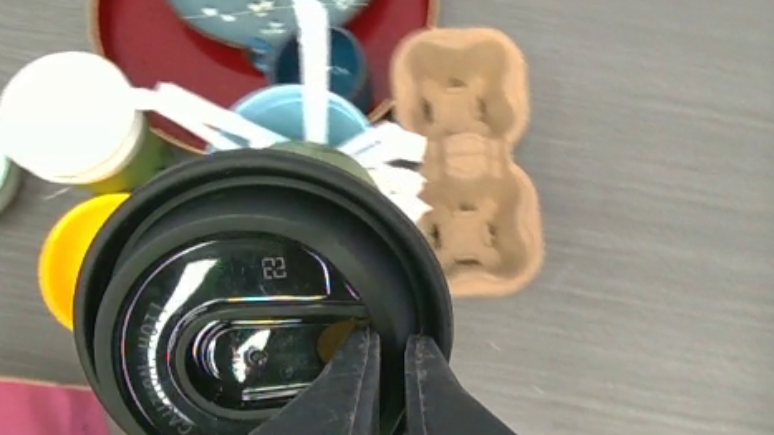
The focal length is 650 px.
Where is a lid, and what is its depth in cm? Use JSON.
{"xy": [67, 113], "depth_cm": 44.0}
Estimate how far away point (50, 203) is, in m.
0.555
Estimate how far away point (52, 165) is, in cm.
43.3
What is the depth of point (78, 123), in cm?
43.9
